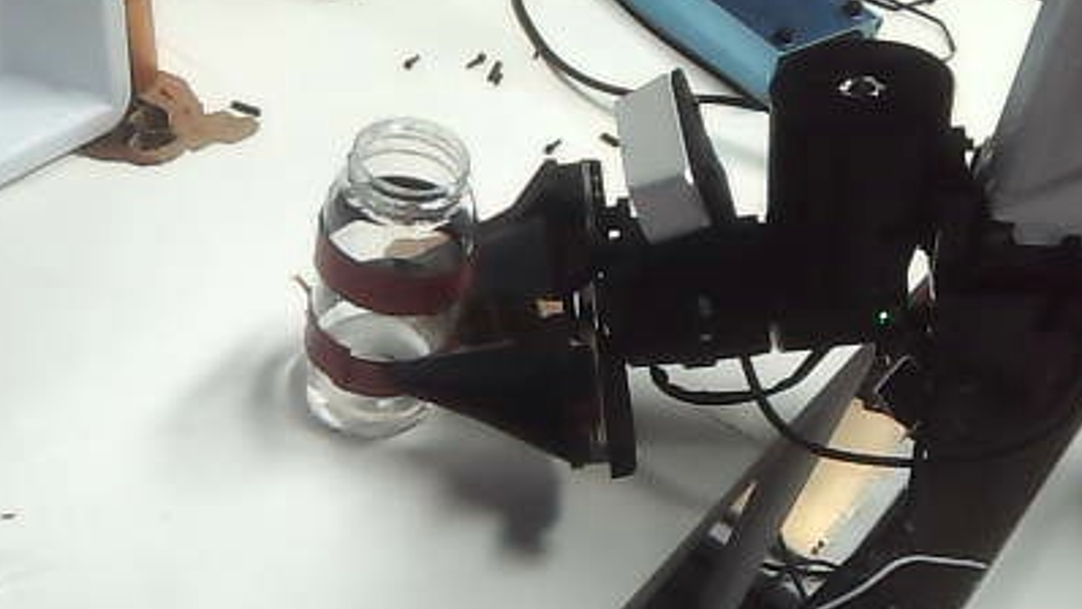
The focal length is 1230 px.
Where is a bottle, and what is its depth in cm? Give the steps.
Pixel: (395, 248)
Opposite edges: (316, 269), (465, 286)
Apparent size = sqrt((465 - 316)^2 + (286 - 269)^2) = 150 px
Real size: about 5.7 cm
Distance from the camera = focal length * real size / apparent size = 1230 * 5.7 / 150 = 46.7 cm
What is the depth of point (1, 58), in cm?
62.1
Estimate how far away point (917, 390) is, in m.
0.45
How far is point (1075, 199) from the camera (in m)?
0.41
